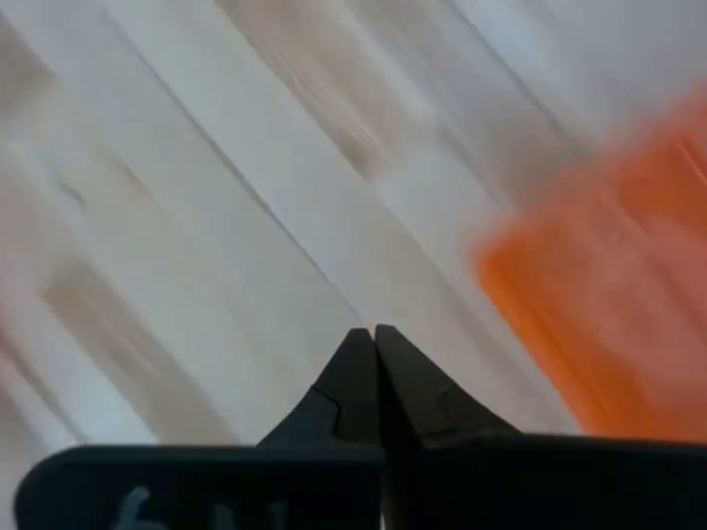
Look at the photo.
which nearer pixel (684, 28) vs pixel (125, 351) - Pixel (684, 28).
pixel (606, 175) distance to camera - 8 inches.
distance between pixel (606, 175) and pixel (125, 351) - 10 inches.
measured depth of pixel (301, 89) - 9 inches.
pixel (479, 149) camera range - 9 inches.
dist pixel (704, 414) to pixel (479, 149) - 6 inches.
